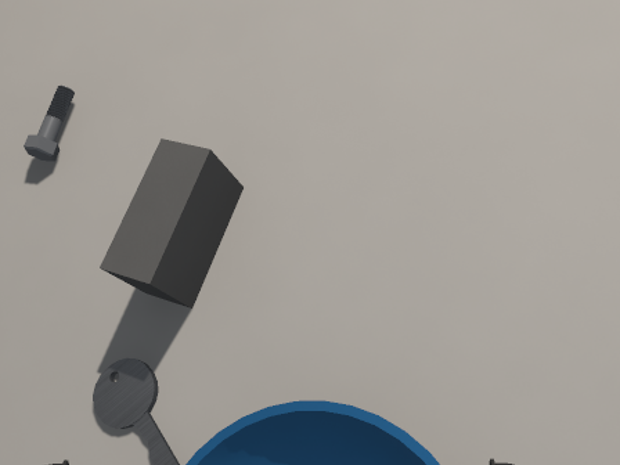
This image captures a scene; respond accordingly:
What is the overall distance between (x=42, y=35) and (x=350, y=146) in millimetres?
181

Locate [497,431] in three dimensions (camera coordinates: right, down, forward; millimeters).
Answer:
(58, 62, 194)

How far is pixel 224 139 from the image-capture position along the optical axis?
0.267 metres

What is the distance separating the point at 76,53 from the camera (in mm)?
312

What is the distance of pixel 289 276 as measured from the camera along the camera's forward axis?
0.768 feet

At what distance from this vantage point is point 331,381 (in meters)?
0.215

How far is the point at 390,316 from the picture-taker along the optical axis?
0.713ft

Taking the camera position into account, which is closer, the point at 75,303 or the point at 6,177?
the point at 75,303

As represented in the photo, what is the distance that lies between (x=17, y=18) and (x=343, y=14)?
0.178 metres

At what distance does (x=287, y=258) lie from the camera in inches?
9.34

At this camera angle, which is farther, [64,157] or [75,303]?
[64,157]

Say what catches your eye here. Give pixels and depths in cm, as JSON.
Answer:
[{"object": "block", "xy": [175, 223], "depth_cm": 21.9}, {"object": "bolt", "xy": [50, 126], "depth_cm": 28.5}, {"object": "key", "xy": [134, 408], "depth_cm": 22.9}]

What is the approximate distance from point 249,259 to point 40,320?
0.091 meters

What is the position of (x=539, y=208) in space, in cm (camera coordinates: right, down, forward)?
(8.0, -0.8, 21.6)

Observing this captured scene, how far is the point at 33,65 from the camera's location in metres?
0.317

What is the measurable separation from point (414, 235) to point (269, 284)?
5.7cm

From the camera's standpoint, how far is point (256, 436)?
198mm

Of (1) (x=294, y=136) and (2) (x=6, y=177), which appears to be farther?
(2) (x=6, y=177)
